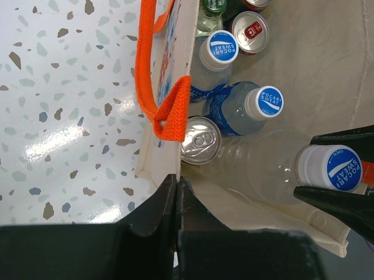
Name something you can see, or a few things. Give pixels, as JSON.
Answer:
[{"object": "orange handle", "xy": [144, 75]}]

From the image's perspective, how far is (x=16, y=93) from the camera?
336 millimetres

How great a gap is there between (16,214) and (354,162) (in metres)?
0.427

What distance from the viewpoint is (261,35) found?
0.288 meters

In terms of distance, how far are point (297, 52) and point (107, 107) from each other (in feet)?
0.937

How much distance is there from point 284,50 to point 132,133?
0.848 ft

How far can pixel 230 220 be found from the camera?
0.172 meters

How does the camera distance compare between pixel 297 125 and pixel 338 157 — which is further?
pixel 297 125

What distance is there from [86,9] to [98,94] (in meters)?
0.135

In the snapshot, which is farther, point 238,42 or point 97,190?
point 97,190

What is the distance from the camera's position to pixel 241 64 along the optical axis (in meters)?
0.371

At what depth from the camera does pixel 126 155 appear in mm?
377

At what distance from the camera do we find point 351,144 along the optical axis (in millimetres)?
140

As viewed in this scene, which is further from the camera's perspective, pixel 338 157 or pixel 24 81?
pixel 24 81

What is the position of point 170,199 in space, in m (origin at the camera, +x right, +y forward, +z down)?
(-0.009, 0.100, 0.025)

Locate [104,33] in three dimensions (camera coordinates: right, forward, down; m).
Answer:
(-0.139, 0.364, -0.174)

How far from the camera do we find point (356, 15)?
20.5cm

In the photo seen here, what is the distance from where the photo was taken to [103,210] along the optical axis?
0.370 meters
